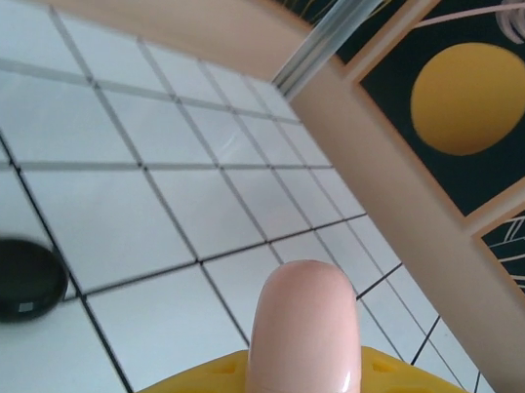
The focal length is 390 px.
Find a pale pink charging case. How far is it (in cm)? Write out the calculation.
Position in the image: (302, 334)
Opposite edges: (248, 360), (361, 360)
Apparent size = 361 - 248 = 113 px
Physical size ≈ 2.1 cm
Depth = focal length × physical size / apparent size = 390 × 2.1 / 113 = 7.2 cm
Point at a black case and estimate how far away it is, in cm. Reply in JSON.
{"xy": [20, 279], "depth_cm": 19.4}
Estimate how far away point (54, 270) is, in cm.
21.0
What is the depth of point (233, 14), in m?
0.558
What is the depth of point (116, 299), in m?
0.246
